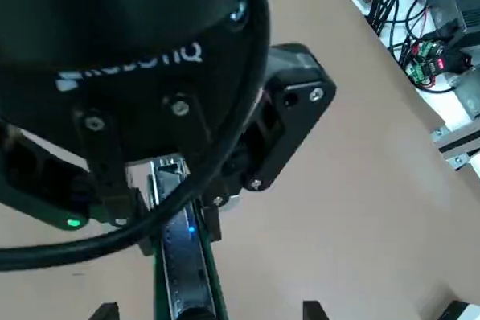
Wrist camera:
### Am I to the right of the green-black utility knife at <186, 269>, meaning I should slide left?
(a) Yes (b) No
(a)

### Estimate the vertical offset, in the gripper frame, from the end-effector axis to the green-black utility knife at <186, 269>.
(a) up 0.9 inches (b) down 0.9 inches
(a)

